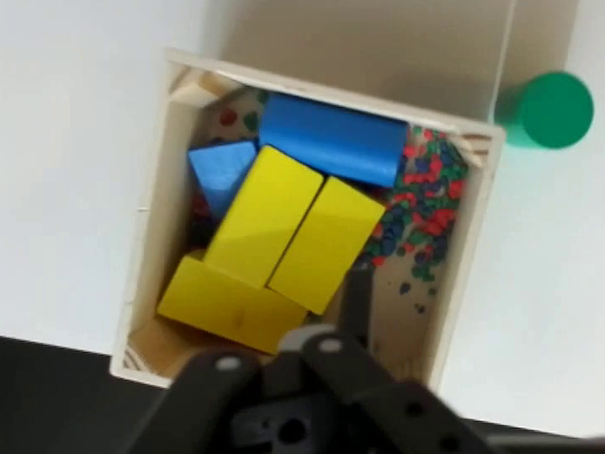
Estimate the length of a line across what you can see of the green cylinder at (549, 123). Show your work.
Real size: about 3.3 cm
Edge pixels: (531, 79), (561, 149)
Size in pixels = sqrt((561 - 531)^2 + (149 - 79)^2) = 76 px
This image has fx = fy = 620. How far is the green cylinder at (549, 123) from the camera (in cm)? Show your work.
Depth = focal length * real size / size in pixels = 620 * 3.3 / 76 = 26.9 cm
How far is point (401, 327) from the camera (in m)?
0.304
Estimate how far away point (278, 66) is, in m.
0.287
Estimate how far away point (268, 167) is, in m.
0.264
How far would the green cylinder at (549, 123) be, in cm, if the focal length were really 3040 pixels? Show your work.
Depth = focal length * real size / size in pixels = 3040 * 3.3 / 76 = 132.0 cm
